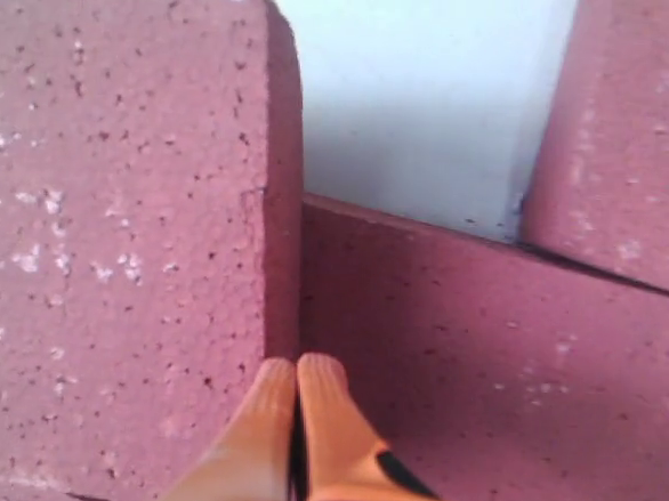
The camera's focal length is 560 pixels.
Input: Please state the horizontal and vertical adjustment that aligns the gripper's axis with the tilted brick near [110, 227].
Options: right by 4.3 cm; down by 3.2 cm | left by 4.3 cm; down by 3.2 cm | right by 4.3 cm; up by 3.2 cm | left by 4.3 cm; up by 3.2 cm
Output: left by 4.3 cm; up by 3.2 cm
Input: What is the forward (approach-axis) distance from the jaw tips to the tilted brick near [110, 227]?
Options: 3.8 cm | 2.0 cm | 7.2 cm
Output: 2.0 cm
